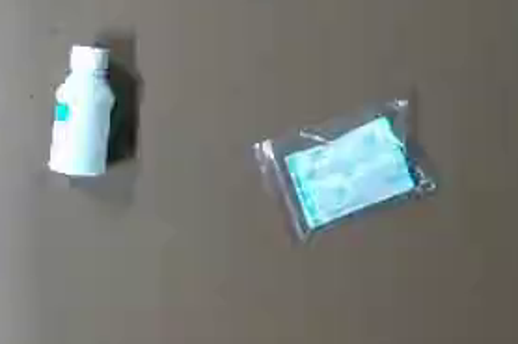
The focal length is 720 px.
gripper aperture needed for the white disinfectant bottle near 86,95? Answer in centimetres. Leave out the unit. 4.1
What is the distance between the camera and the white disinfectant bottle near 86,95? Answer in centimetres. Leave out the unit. 54.9
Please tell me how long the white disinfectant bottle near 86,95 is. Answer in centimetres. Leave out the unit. 10.0
